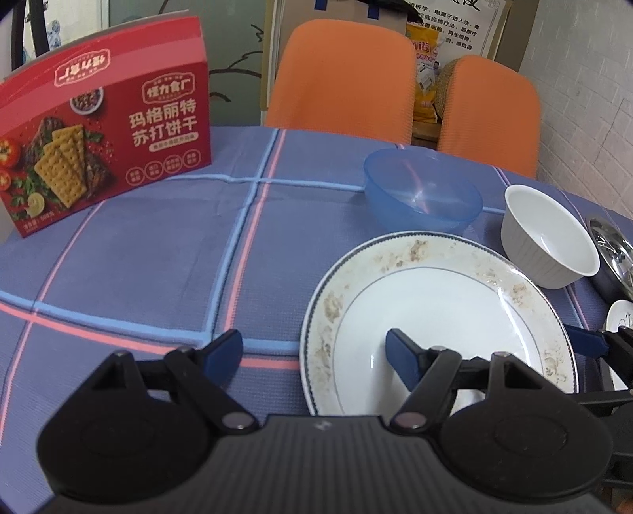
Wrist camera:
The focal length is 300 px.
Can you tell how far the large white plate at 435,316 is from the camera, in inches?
I'd say 7.0 in.
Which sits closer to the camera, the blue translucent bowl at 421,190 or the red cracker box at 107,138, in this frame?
The red cracker box sits closer.
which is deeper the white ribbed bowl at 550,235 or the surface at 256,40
The surface at 256,40 is deeper.
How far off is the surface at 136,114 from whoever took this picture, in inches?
Somewhere near 7.4 in.
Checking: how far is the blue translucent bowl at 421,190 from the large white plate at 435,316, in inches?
Just about 5.6 in.
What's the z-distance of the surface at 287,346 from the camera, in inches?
I'd say 6.3 in.
